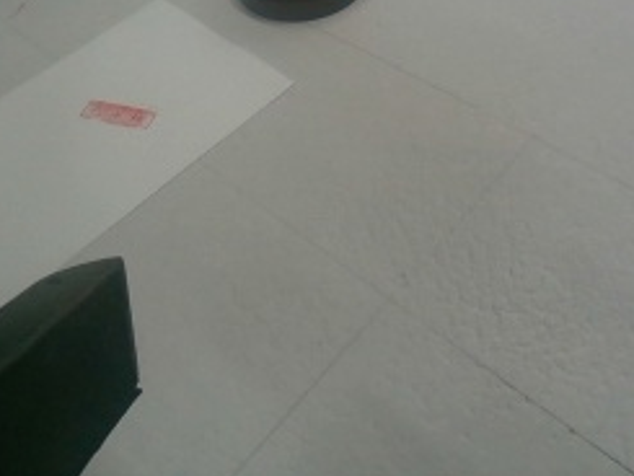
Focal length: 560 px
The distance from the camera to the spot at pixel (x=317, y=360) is 18.4 centimeters.
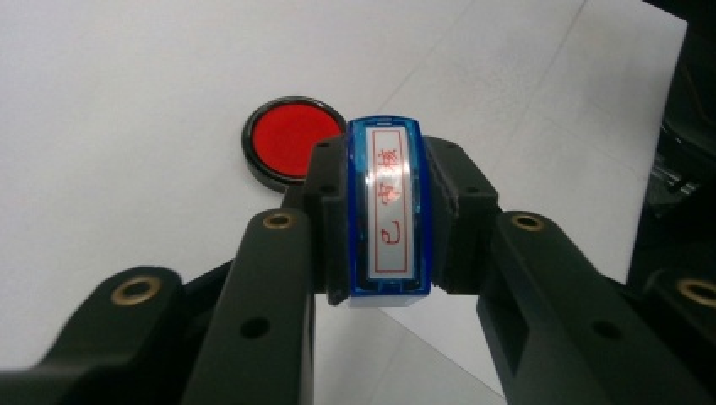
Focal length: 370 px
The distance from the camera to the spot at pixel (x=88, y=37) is 25.1 centimeters.
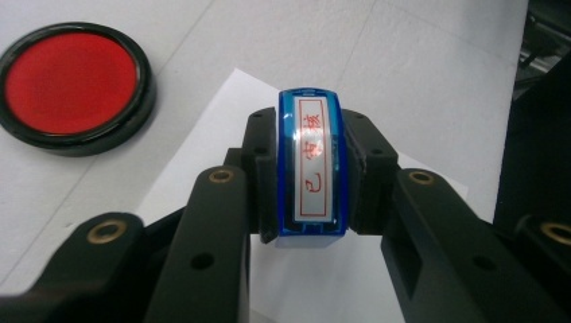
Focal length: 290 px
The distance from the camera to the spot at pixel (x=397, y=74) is 18.1 centimeters.
